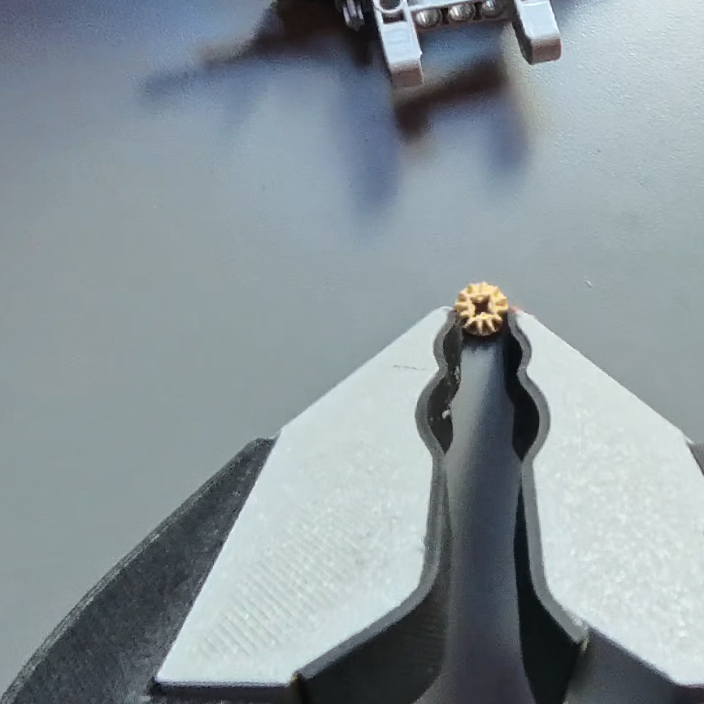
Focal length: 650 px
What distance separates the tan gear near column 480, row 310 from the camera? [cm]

15.2

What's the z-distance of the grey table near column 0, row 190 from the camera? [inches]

7.2

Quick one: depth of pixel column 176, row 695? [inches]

2.6

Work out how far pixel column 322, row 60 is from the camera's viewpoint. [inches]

6.9

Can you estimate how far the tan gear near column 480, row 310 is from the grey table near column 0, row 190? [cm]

12.1

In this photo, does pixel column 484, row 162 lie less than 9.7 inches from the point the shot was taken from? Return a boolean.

true

